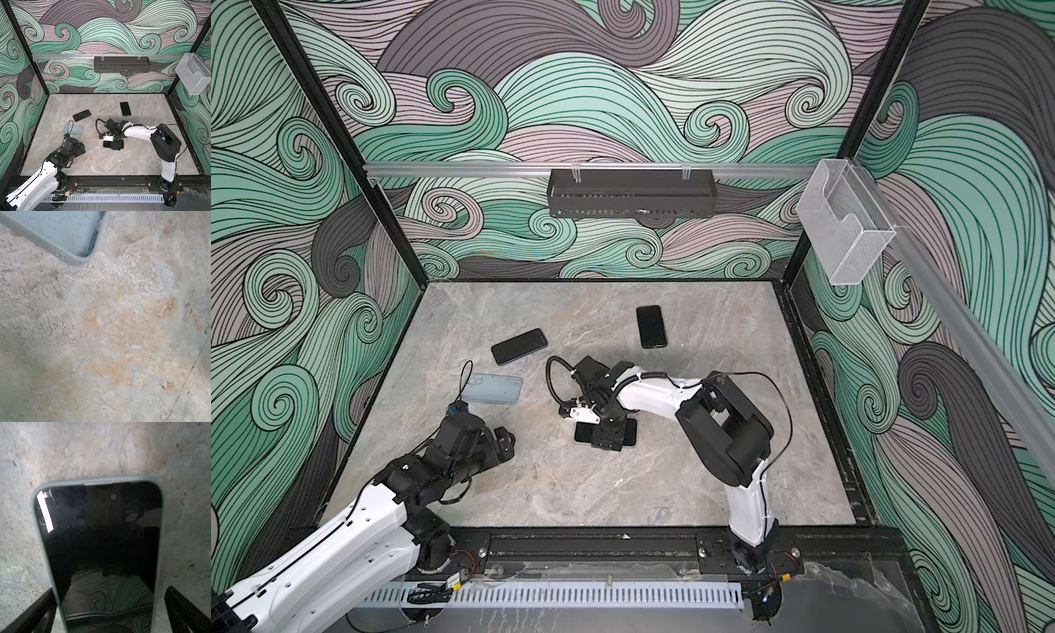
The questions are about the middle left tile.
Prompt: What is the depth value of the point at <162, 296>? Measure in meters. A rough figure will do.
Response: Looks like 0.21 m.

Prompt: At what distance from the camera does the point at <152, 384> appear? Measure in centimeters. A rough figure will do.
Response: Close to 19 cm.

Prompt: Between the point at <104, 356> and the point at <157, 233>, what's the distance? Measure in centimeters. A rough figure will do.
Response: Around 11 cm, point to point.

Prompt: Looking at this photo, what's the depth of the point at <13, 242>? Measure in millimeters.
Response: The depth is 146 mm.

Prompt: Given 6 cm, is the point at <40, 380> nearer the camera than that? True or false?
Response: False

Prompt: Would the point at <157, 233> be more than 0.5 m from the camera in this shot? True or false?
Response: False

